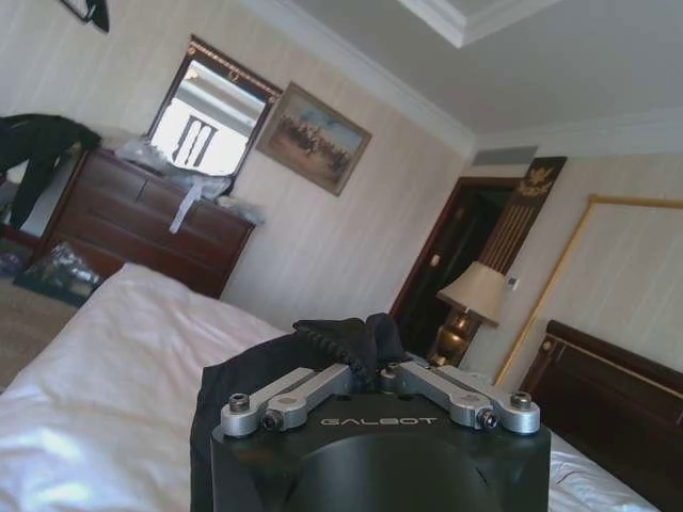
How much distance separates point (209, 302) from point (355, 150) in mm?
2448

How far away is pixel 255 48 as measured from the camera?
3239 mm

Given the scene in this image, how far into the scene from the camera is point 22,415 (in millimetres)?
589

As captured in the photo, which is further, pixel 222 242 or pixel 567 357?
pixel 222 242

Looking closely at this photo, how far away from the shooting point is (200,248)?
2.928 m

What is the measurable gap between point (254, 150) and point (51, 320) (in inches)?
74.22

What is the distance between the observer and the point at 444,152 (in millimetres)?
3942

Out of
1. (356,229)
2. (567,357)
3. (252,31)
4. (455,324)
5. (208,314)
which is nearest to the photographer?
(208,314)

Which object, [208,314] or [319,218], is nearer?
[208,314]

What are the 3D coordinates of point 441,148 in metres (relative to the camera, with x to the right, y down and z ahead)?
(0.913, -1.060, 3.928)

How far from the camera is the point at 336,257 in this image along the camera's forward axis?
3799 millimetres

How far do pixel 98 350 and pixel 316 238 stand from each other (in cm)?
289.5

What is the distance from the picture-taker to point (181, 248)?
289.0 centimetres

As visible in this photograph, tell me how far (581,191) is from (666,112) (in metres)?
0.588

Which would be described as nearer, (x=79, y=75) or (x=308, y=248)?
(x=79, y=75)

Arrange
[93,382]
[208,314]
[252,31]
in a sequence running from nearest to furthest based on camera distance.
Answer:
[93,382], [208,314], [252,31]

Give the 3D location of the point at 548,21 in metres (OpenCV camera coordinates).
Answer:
(1.044, -1.229, 2.132)

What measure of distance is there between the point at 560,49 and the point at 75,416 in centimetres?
268.8

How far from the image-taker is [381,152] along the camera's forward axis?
373.8 cm

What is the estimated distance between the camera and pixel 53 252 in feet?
8.538

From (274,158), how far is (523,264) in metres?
2.065

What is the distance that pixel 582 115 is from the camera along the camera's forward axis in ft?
9.193

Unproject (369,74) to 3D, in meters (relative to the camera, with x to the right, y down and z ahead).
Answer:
(0.223, -1.601, 3.568)
